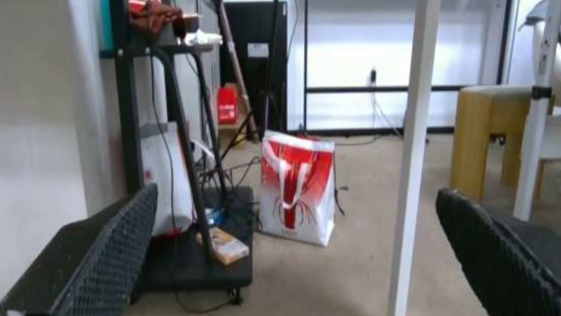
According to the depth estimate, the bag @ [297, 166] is 133 cm from the camera.
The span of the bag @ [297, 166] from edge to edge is 29 cm.
